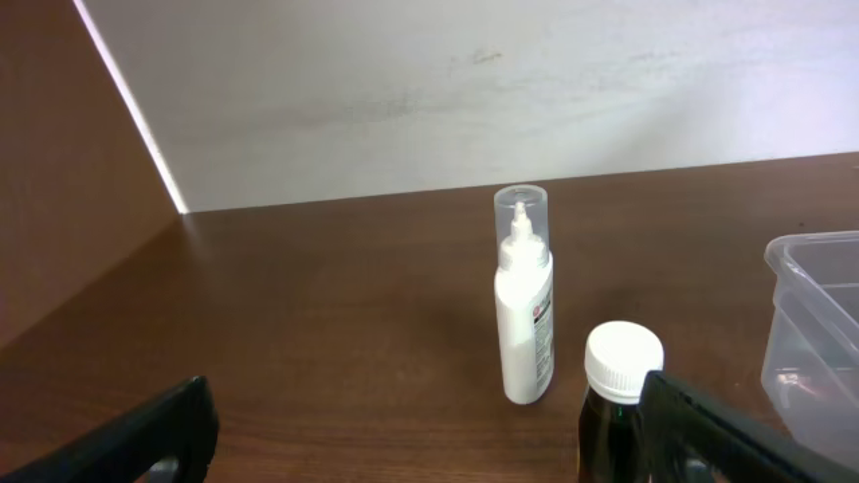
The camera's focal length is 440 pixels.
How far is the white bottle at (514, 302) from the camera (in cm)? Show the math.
Actual span ≈ 3.3 cm
Edges: (495, 303), (550, 302)
Span in the image = √((550 − 495)² + (303 − 302)²) = 55 px
Depth = focal length × actual span / span in the image = 440 × 3.3 / 55 = 26.4 cm
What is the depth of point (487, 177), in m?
0.64
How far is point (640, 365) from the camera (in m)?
0.17
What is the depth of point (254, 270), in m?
0.53
